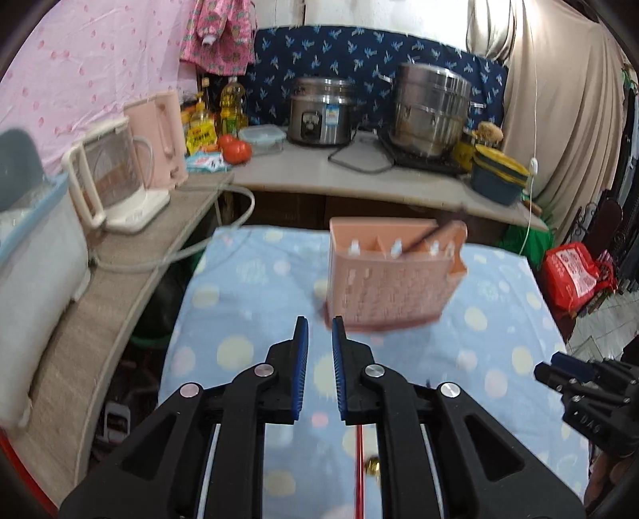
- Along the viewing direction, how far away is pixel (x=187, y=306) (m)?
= 0.351
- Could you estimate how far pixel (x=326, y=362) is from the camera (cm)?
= 30.1
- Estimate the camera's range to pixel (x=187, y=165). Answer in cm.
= 59.6
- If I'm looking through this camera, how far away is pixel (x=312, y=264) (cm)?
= 43.7
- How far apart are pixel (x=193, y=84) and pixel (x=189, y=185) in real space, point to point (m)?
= 0.619
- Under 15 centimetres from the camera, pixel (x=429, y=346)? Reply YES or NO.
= NO
